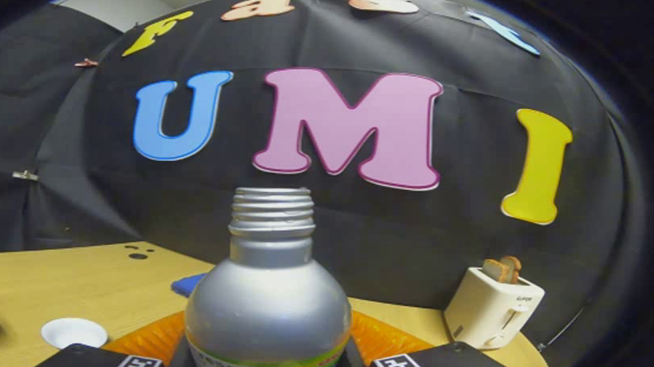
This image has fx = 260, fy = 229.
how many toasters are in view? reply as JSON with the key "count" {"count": 1}
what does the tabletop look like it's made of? light wood or wood laminate
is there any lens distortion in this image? Yes, there's strong fisheye-style distortion, with curved lines and dark corners on the right.
What's the range from the camera to the spot at pixel column 73, row 332? I need it in mm. 160
